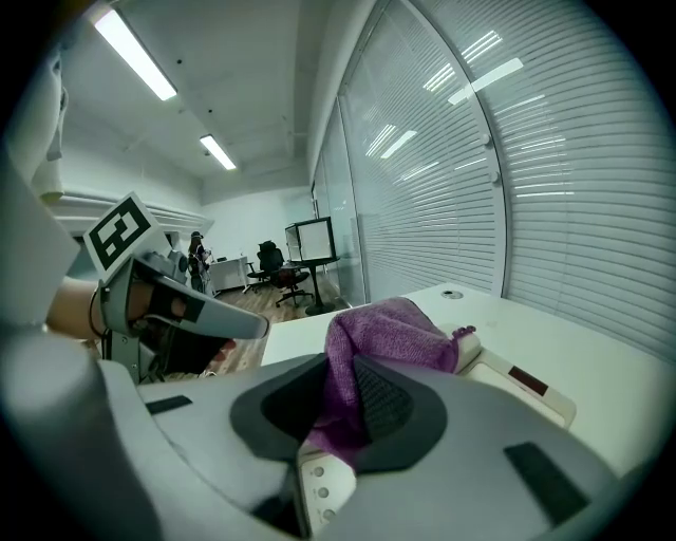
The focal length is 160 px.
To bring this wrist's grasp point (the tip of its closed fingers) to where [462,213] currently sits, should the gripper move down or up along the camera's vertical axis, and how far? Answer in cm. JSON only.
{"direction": "up", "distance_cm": 25.3}

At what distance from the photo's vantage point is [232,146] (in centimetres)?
257.6

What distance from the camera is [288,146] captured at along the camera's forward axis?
310.5 centimetres

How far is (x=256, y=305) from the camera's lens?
2.75 metres

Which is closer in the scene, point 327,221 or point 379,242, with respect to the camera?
point 379,242

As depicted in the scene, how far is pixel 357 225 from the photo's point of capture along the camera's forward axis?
133.7 cm

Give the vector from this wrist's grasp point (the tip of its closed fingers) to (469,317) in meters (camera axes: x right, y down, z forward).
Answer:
(0.295, 0.042, 0.188)

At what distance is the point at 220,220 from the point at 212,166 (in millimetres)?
1414

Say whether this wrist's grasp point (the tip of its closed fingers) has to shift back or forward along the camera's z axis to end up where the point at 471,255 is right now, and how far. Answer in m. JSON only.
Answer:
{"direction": "forward", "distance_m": 0.323}

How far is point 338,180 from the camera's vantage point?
159.8 centimetres

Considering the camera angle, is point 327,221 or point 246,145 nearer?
point 327,221

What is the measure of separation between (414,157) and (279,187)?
4190mm

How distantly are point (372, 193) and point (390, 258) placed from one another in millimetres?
449

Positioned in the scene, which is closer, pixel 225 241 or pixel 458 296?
pixel 458 296

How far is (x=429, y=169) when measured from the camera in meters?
0.51

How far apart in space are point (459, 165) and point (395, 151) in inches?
15.68

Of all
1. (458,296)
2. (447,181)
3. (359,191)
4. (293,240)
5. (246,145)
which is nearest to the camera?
(458,296)

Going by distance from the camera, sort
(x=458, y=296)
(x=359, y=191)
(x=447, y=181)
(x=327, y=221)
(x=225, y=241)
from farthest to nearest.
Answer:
(x=225, y=241) → (x=327, y=221) → (x=359, y=191) → (x=447, y=181) → (x=458, y=296)

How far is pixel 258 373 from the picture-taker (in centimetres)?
6.6

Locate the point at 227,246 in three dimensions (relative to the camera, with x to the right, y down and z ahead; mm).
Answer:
(-3035, -764, 3736)

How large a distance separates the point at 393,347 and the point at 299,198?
14.944 feet

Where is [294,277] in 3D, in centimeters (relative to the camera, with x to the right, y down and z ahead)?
(-73.8, 3.6, 247.3)

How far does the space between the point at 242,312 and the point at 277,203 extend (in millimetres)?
4495

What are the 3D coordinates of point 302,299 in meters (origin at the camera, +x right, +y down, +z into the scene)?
(-0.681, 0.437, 2.795)

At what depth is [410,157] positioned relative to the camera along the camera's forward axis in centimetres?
57.9

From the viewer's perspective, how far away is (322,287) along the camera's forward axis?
3.23m

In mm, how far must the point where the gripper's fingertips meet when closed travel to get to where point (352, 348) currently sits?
16
